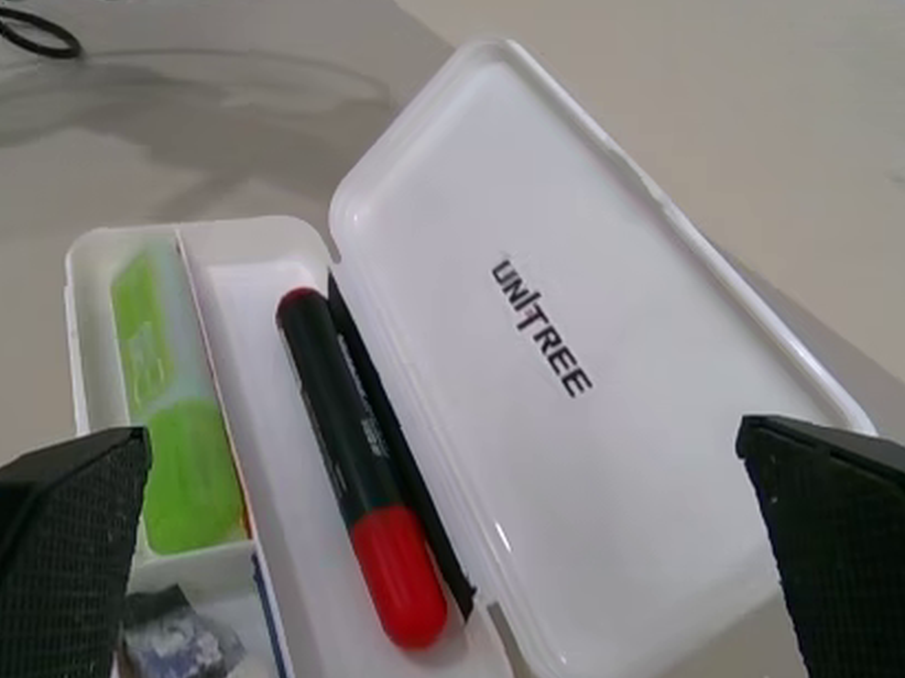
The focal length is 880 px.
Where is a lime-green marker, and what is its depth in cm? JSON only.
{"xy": [192, 491], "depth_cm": 22.3}
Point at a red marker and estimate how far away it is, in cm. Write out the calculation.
Pixel: (386, 536)
Edges: (330, 479), (388, 458)
Apparent size = √((388 − 330)² + (479 − 458)²) = 62 px
True size ≈ 1.7 cm
Distance = focal length × true size / apparent size = 880 × 1.7 / 62 = 24.1 cm
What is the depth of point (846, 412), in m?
0.178
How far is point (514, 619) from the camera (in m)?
0.219
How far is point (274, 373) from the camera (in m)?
0.286
